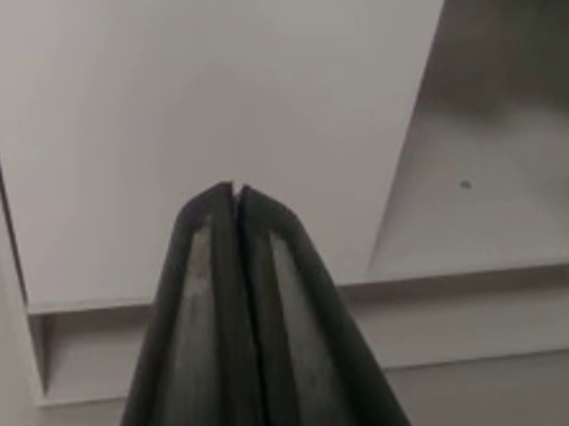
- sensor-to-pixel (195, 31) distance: 35.3 centimeters
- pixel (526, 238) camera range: 55.2 centimeters
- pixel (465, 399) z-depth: 60.9 centimeters
